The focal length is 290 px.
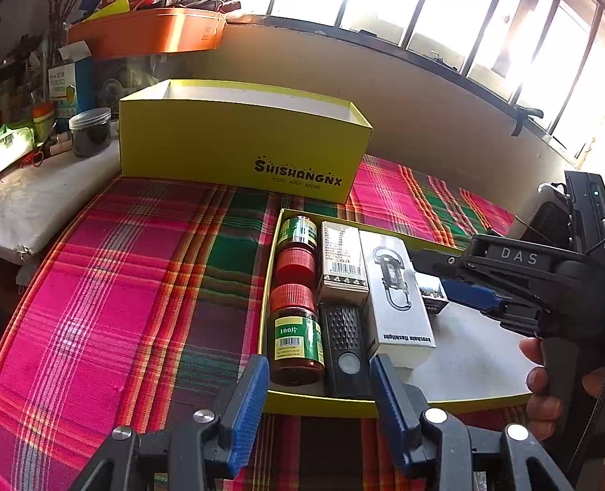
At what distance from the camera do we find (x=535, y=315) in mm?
156

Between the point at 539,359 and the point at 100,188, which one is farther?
the point at 100,188

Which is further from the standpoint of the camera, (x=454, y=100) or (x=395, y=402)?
(x=454, y=100)

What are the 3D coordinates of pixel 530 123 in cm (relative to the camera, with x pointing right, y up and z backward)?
(52.1, 31.5, -46.7)

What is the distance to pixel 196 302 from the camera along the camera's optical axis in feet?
0.60

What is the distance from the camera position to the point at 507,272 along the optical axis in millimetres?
119

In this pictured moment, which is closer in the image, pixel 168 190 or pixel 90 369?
pixel 90 369

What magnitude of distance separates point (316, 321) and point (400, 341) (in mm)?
51

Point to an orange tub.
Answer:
(151,35)

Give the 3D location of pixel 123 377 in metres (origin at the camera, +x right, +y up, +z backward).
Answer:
(-0.108, -0.073, -0.131)

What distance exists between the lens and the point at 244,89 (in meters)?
0.35

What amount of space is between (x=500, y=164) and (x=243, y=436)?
714 millimetres

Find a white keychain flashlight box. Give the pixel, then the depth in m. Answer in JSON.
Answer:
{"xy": [398, 295], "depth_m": 0.182}

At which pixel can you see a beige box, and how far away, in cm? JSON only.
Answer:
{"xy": [343, 262], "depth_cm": 19.3}

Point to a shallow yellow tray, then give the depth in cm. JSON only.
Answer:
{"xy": [472, 355], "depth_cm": 19.3}

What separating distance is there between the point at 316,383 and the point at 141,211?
222 millimetres

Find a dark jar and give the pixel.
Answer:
(89, 132)

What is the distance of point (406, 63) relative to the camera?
46.2 centimetres

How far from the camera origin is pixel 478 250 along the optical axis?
134 millimetres

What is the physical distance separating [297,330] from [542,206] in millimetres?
375

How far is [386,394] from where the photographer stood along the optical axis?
0.08 m

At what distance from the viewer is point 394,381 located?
8.4 cm
